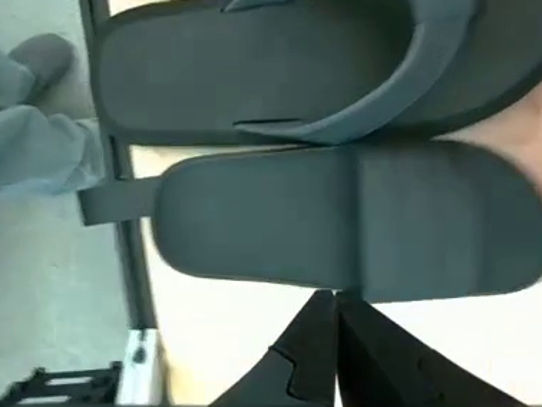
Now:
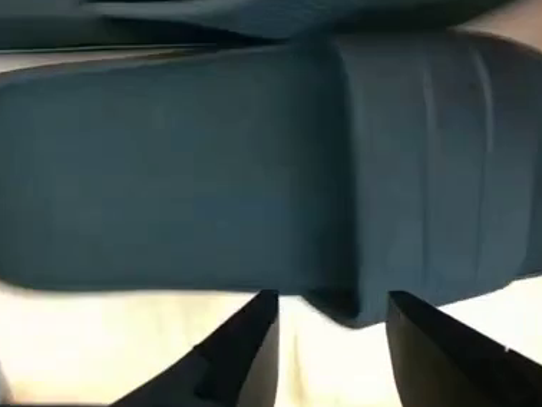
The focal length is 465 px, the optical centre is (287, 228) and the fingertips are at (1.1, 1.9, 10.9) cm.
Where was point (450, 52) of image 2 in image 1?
[425, 153]
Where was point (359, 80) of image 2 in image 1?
[368, 169]
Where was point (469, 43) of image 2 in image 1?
[437, 148]
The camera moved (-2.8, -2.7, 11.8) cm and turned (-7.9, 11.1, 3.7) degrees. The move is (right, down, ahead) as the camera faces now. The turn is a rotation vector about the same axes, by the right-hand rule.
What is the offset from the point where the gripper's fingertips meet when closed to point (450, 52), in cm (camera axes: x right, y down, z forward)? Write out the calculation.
Same point in image 1: (425, 153)
Lens distortion: small
Without the rotation = (425, 153) rotated by (7.9, -11.1, -3.7) degrees = (327, 83)
Shift in x = 327 - 450 = -123 px
Pixels from centre = 327 - 287 = 40 px
Depth = (focal length * move right - pixels from centre * move ahead) / shift = (465 * (-2.8) - 40 * 11.8) / (-123) = (-1302 - 472) / (-123) = -1774 / (-123) = 14.4 cm
Right of the camera = (x - centre x) * depth / focal length = (450 - 287) * 14.4 / 465 = 5.0 cm
Down from the camera = (y - centre y) * depth / focal length = (52 - 228) * 14.4 / 465 = -5.5 cm
From the fingertips = (right, down, depth) - fingertips = (5.0, -5.5, 14.4) - (1.1, 1.9, 10.9) = (3.9, -7.4, 3.5) cm
Between the fingers? no
